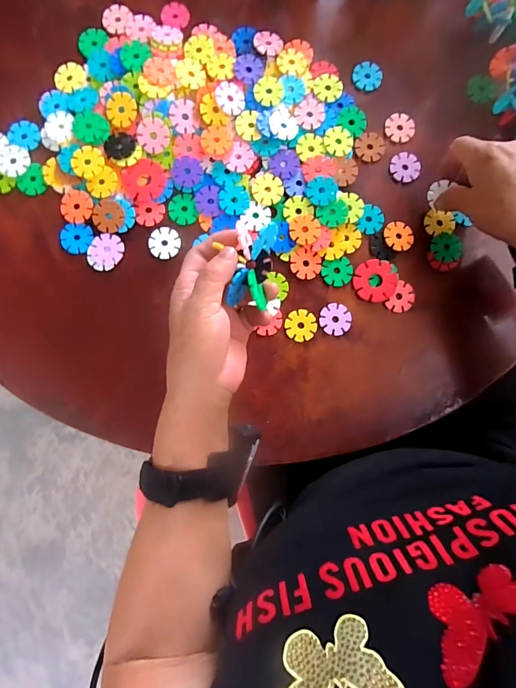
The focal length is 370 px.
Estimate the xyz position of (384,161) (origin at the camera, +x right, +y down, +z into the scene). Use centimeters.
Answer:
(13.4, -19.3, 39.3)

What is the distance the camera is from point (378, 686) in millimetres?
155

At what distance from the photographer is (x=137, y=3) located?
393 mm

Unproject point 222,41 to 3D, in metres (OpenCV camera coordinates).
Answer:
(-0.037, -0.319, 0.391)

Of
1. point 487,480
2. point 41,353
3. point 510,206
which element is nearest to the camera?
point 487,480

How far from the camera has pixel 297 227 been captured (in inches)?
14.84

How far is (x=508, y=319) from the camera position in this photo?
38.3 cm

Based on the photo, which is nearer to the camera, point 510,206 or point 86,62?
point 510,206

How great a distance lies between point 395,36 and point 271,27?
0.456ft

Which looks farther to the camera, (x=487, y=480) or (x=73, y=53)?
(x=73, y=53)

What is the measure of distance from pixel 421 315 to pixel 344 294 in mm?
81

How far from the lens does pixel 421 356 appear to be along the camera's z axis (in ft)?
1.24

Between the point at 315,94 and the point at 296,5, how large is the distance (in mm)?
112

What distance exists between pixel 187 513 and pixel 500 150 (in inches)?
14.72

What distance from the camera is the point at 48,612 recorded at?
2.805ft

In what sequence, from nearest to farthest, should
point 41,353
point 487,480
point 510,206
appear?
point 487,480 < point 510,206 < point 41,353

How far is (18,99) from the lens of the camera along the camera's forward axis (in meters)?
0.38

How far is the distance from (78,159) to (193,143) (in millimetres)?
115

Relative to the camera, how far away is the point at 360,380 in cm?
37.2

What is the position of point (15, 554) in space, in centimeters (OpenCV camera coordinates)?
(-55.0, 47.9, 84.3)

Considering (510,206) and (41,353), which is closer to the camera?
(510,206)

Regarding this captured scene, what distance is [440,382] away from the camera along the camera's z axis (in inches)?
14.70

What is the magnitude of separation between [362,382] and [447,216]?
0.636 feet
